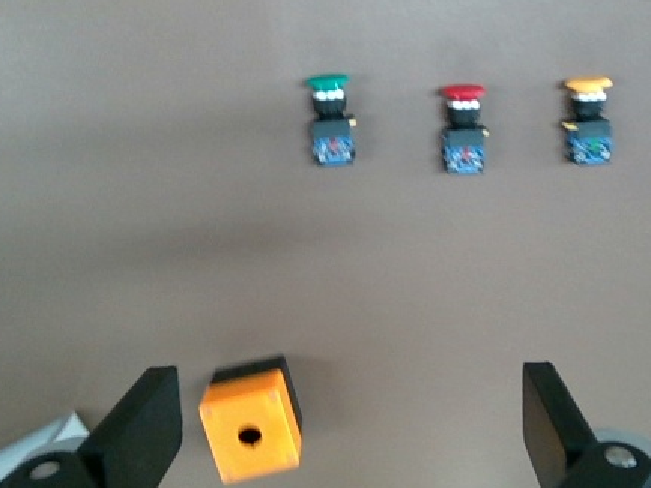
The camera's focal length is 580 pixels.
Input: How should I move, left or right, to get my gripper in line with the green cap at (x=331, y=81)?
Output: Left!
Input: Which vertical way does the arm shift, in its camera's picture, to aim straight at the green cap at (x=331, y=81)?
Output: Shift up.
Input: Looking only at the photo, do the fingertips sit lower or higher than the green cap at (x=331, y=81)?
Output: In the photo, the fingertips appear lower than the green cap at (x=331, y=81).
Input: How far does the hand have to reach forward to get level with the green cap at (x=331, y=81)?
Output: 13.7 in.
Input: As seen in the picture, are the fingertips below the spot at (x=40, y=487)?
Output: No.
